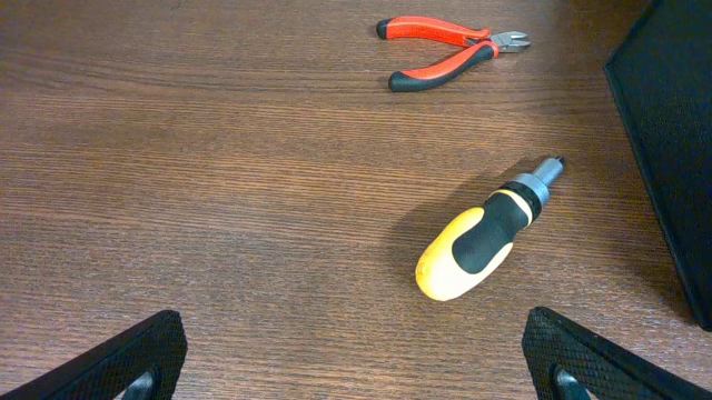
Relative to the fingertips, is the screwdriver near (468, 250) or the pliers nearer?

That would be the screwdriver.

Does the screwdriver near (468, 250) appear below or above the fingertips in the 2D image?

The screwdriver near (468, 250) appears above the fingertips in the 2D image.

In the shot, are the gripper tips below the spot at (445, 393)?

No.

